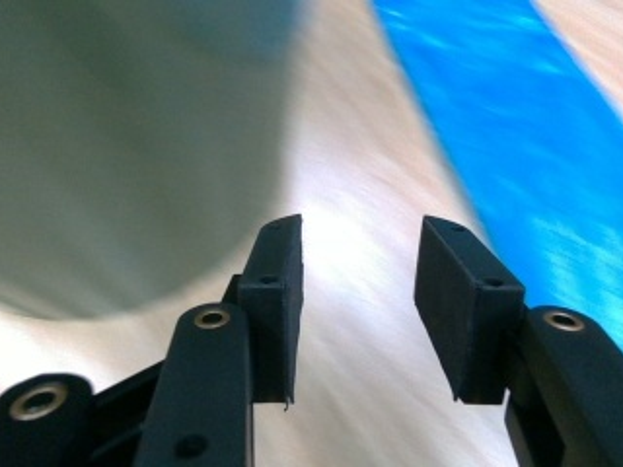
Input: Depth comparison between the surface at (279, 413) and the blue sheet seen at (567, 176): which is farther? Use a full sentence.
Output: In this photo, of the surface at (279, 413) and the blue sheet seen at (567, 176), the more distant one is the blue sheet seen at (567, 176).
Input: Work out how far the pot seen at (90, 125) is from the camera's viewpoint. Use a full sentence.
Output: Along the camera's viewing axis, the pot seen at (90, 125) is 219 millimeters out.
Input: How far would I have to move to get from the pot seen at (90, 125) to the blue sheet seen at (567, 176) in a straight line? Use a full sentence.
Output: The distance separating the pot seen at (90, 125) and the blue sheet seen at (567, 176) is roughly 246 millimeters.
